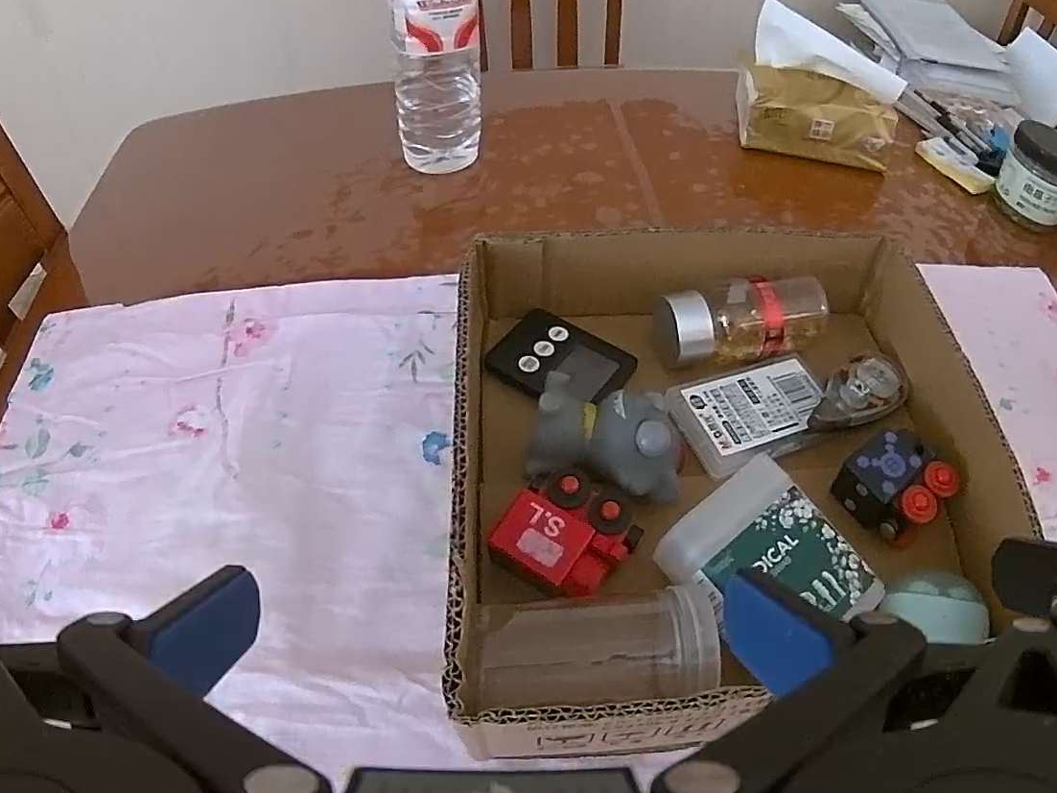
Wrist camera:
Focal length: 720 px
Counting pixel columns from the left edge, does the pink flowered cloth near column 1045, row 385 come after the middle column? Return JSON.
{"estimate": "yes"}

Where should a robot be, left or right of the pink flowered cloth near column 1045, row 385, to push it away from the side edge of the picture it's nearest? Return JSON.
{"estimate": "right"}

